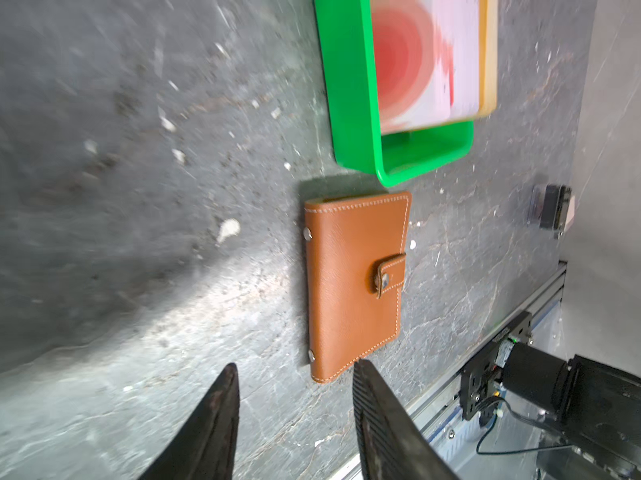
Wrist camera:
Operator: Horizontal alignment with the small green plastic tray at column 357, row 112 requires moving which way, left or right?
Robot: right
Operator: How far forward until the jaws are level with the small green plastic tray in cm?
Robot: 7.9 cm
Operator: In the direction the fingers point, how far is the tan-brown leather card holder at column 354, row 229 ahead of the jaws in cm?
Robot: 7.7 cm
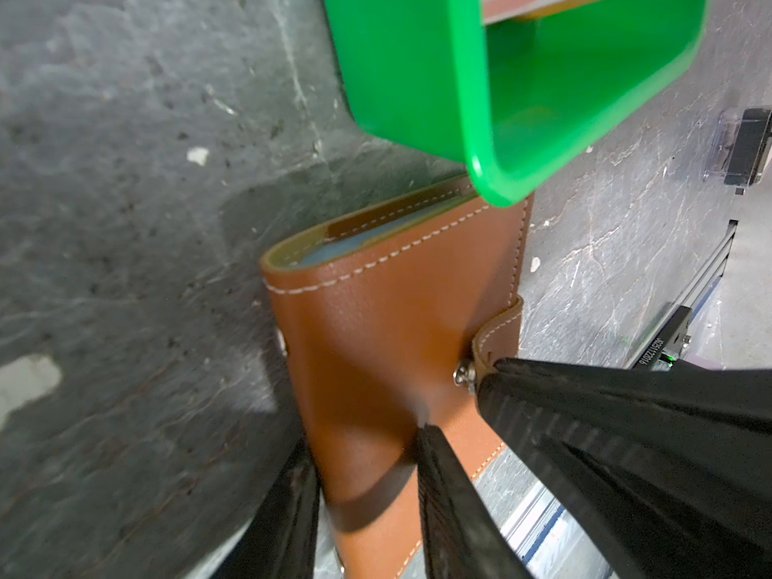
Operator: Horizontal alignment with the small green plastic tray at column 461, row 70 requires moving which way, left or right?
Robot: right
